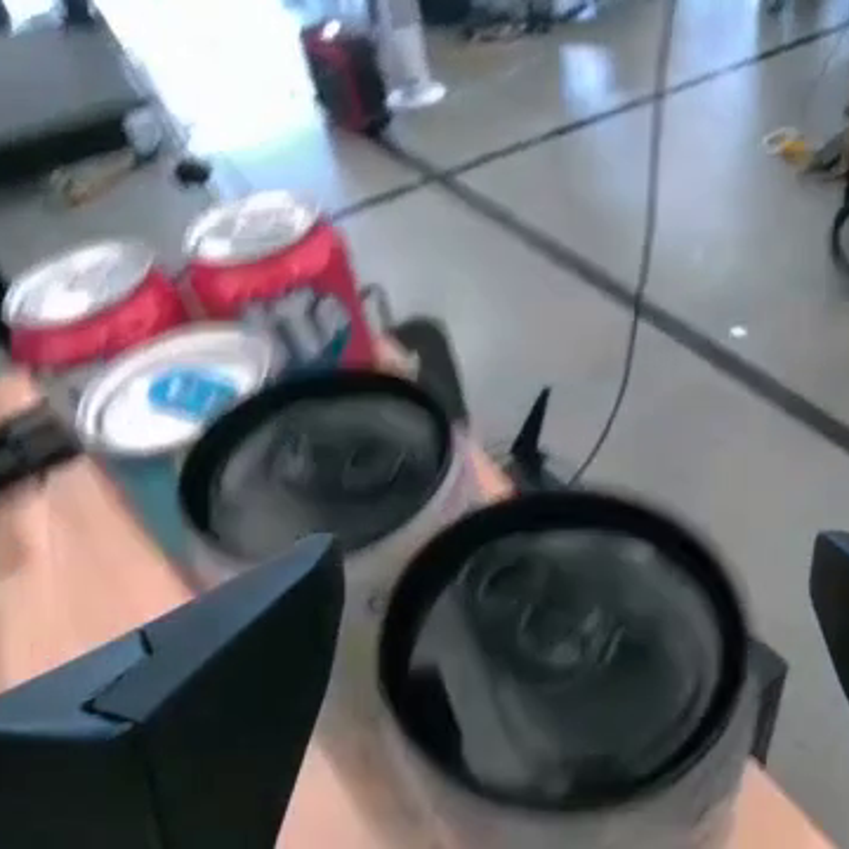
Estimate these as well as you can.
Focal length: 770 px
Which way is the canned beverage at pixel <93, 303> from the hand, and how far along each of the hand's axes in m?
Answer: Left by 0.163 m, up by 0.002 m and forward by 0.177 m
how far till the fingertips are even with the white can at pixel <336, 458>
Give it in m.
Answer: 0.042 m
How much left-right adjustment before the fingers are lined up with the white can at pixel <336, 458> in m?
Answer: Left by 0.045 m
